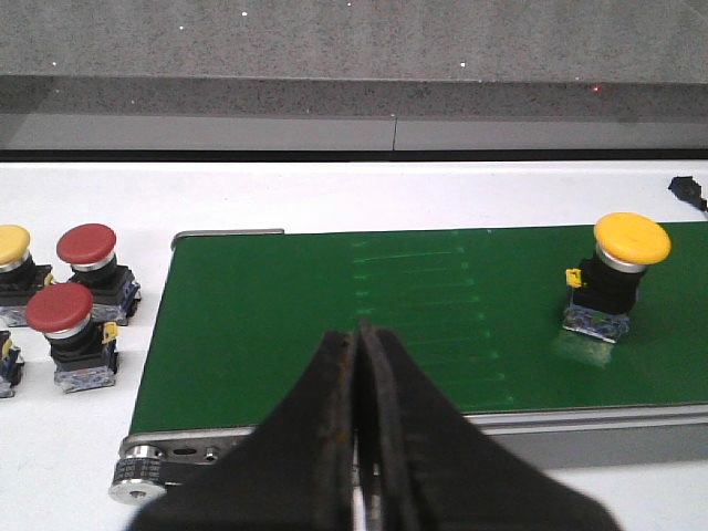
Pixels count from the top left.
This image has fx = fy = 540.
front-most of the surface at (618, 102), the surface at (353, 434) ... The surface at (353, 434)
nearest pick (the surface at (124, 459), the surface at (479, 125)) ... The surface at (124, 459)
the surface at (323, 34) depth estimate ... 23 inches
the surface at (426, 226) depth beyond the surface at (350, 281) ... 6 inches
